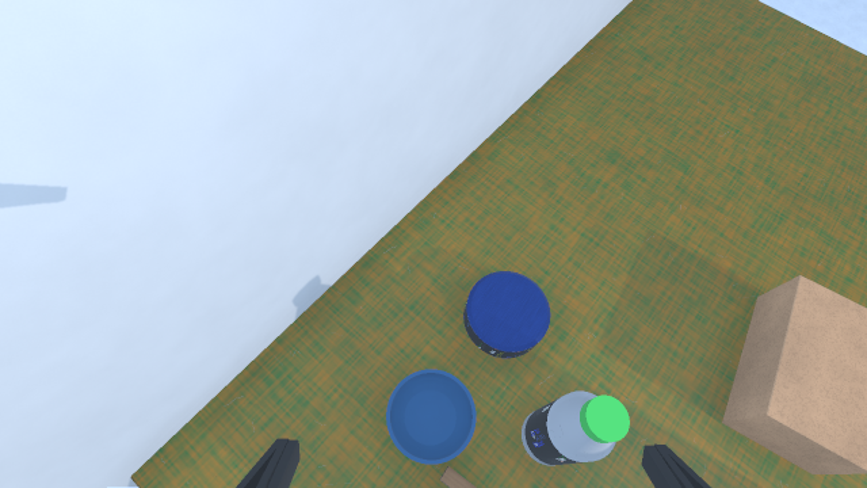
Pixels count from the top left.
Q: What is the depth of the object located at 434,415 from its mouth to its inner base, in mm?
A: 18 mm
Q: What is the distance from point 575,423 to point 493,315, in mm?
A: 146 mm
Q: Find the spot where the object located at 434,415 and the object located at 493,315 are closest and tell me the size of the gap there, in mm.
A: 42 mm
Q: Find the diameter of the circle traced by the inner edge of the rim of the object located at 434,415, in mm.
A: 76 mm
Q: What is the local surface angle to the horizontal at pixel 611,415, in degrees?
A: 0 deg
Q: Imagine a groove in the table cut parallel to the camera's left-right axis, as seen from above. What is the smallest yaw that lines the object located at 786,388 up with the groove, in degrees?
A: 59 deg
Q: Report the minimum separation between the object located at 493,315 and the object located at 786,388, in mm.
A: 193 mm
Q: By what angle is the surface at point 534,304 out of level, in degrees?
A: 0 deg
